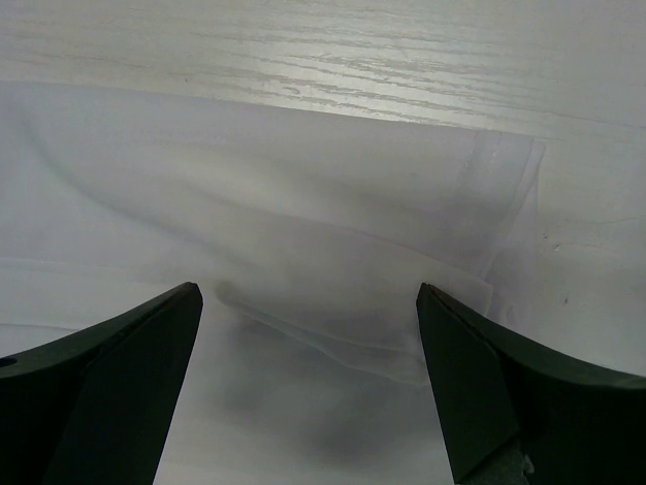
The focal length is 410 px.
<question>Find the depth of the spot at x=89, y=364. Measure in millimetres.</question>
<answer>Roughly 80 mm from the viewpoint.</answer>
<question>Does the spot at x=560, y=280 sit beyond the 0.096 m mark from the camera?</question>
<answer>Yes.</answer>
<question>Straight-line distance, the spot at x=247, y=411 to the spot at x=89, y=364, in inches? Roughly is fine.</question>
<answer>Close to 5 in.</answer>
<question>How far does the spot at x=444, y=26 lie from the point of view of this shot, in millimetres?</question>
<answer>Its depth is about 150 mm.</answer>
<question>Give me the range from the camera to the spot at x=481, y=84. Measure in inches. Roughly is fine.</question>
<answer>About 6 in from the camera.</answer>
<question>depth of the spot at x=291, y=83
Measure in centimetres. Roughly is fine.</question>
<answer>Roughly 16 cm from the viewpoint.</answer>
